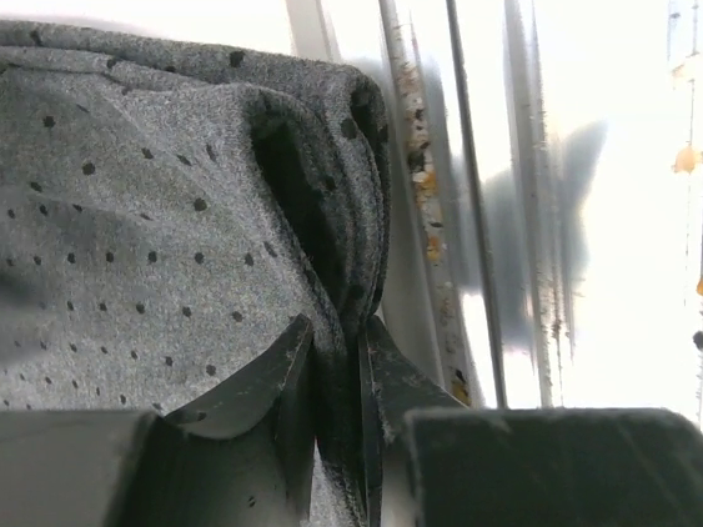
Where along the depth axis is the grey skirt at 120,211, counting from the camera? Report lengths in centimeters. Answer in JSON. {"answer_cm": 16.0}
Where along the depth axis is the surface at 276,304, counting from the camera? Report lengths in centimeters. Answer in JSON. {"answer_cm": 14.5}
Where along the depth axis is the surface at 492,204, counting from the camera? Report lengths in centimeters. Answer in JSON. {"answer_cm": 11.8}
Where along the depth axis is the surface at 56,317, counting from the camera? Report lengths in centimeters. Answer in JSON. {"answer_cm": 18.8}
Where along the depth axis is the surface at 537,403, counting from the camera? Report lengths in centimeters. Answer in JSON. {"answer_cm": 13.5}
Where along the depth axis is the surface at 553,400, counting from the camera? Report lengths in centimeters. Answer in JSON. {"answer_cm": 13.2}
